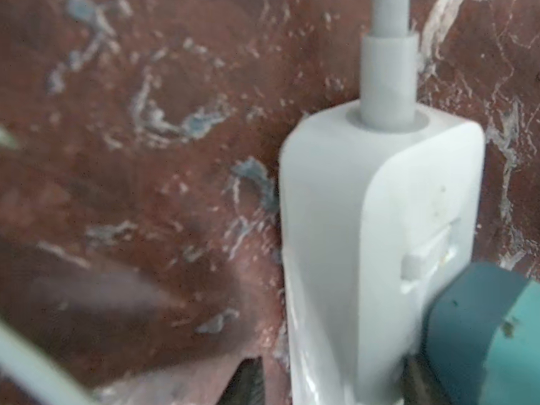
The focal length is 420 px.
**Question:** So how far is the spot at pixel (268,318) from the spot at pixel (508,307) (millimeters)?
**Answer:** 57 millimeters

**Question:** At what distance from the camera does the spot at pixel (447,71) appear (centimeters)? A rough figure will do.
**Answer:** 11 centimeters

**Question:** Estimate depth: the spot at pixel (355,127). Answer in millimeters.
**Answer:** 80 millimeters

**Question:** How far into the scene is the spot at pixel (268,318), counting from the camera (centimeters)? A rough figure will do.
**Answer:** 11 centimeters

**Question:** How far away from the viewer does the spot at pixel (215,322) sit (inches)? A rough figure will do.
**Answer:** 4 inches

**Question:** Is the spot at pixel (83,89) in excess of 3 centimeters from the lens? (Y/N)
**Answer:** Y

